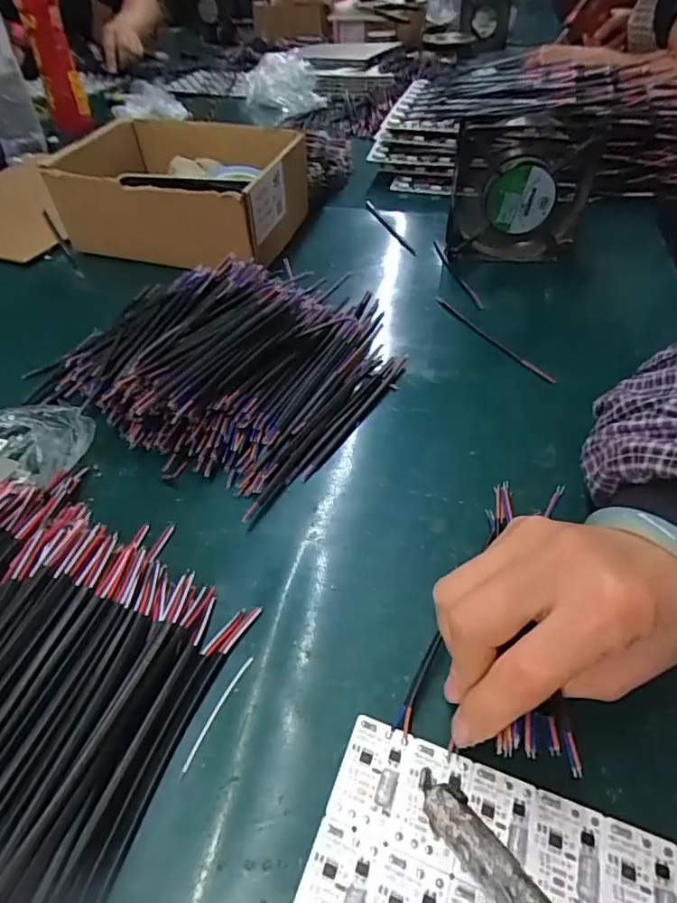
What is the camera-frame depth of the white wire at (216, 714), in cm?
23.5
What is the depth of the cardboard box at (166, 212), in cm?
55.3
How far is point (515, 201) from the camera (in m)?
0.47
